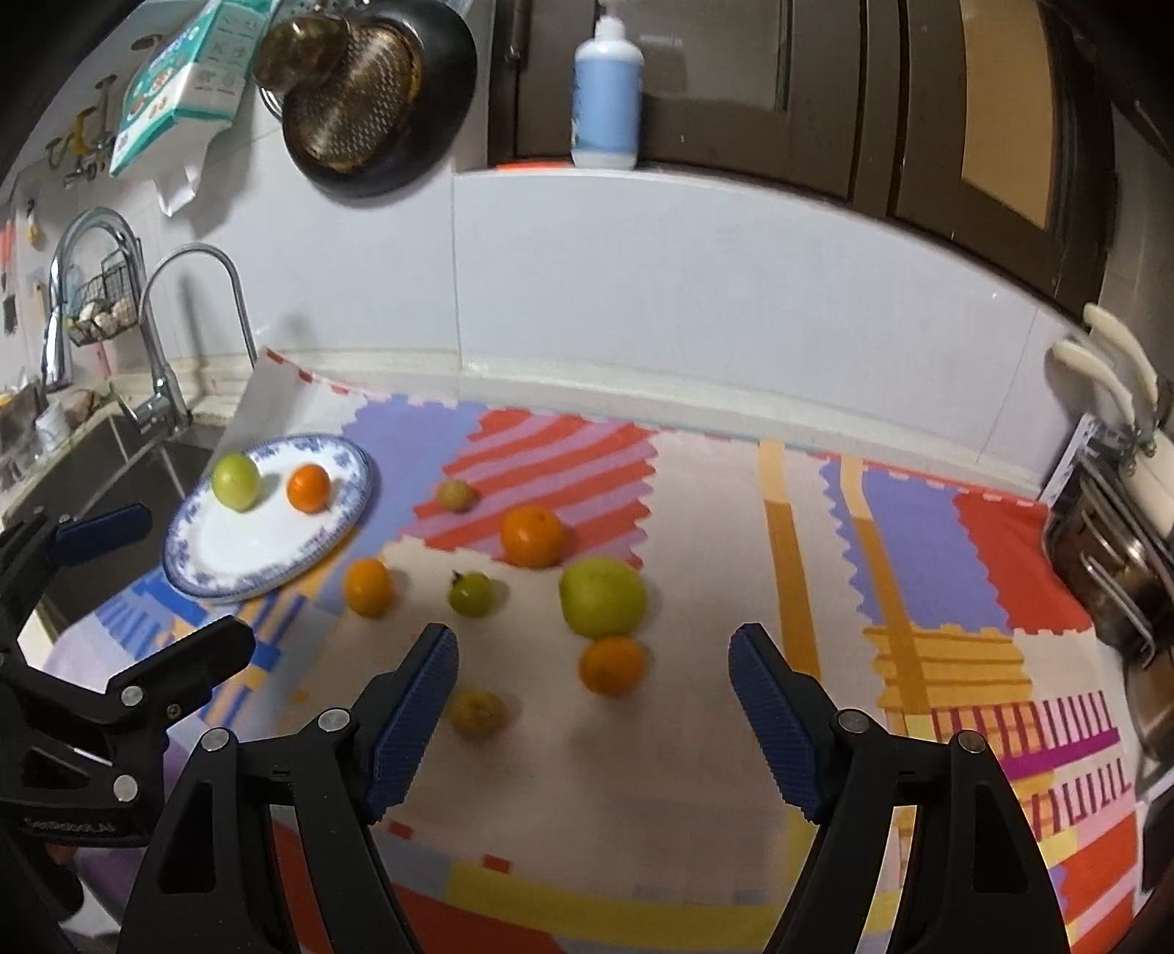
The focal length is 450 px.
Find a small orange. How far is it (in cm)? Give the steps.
Position in the image: (532, 531)
Edges: (500, 537), (565, 537)
Apparent size = 565 - 500 = 65 px
True size ≈ 4.3 cm
Distance from the camera = focal length * true size / apparent size = 450 * 4.3 / 65 = 29.8 cm
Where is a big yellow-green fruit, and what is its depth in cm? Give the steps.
Position in the image: (601, 591)
Edges: (561, 600), (645, 591)
Apparent size = sqrt((645 - 561)^2 + (600 - 591)^2) = 84 px
True size ≈ 4.7 cm
Distance from the camera = focal length * true size / apparent size = 450 * 4.7 / 84 = 25.2 cm
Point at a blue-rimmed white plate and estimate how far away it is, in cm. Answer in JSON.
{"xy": [221, 555], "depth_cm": 28.2}
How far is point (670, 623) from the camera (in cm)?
27.6
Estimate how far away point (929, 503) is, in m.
0.377
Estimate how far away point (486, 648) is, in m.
0.254
